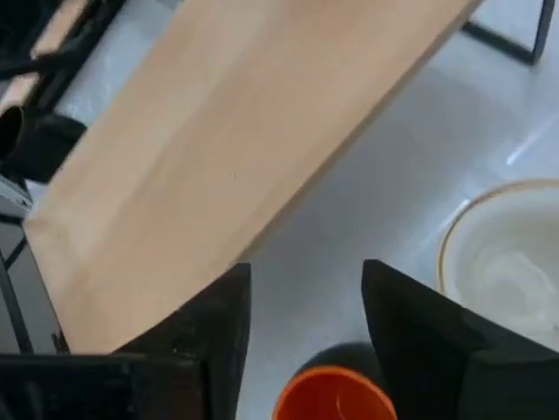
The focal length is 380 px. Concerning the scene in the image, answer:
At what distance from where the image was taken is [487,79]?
31.3cm

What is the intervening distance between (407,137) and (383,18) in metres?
0.144

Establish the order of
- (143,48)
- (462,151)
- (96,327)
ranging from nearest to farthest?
(96,327) < (462,151) < (143,48)

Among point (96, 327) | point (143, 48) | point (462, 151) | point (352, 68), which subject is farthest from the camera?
point (143, 48)

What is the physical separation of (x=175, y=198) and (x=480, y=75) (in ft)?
0.878

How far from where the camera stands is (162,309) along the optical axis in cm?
24.1

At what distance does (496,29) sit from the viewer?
0.317m

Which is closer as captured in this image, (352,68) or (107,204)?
(352,68)

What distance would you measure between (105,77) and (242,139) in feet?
1.467

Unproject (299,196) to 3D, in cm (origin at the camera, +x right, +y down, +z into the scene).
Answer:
(1.1, -0.8, 21.6)

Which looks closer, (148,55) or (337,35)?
(337,35)

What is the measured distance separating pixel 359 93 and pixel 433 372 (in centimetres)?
16.7

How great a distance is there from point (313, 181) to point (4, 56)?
291.0 cm

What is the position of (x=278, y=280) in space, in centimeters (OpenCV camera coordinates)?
(-0.1, 6.9, 36.9)

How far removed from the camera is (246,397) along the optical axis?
14.16 inches

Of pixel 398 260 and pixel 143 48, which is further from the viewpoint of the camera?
pixel 143 48

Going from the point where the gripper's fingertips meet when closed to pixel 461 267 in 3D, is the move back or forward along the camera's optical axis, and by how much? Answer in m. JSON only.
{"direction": "forward", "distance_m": 0.099}

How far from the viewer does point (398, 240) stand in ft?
1.054

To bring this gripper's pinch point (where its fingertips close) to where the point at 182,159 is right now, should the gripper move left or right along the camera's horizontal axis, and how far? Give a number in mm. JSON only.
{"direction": "left", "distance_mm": 75}

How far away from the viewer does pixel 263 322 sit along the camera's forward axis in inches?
14.44

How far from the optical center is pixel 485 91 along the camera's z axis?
0.313 metres

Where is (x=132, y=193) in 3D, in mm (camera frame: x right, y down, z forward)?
(-111, -13, 278)

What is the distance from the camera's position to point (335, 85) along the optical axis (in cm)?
21.4

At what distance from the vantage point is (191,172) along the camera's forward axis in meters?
0.254

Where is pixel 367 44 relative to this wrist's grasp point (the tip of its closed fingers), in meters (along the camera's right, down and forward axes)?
(0.042, -0.111, 0.101)

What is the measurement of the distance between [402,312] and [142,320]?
0.212m

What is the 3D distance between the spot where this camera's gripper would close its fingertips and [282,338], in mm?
265
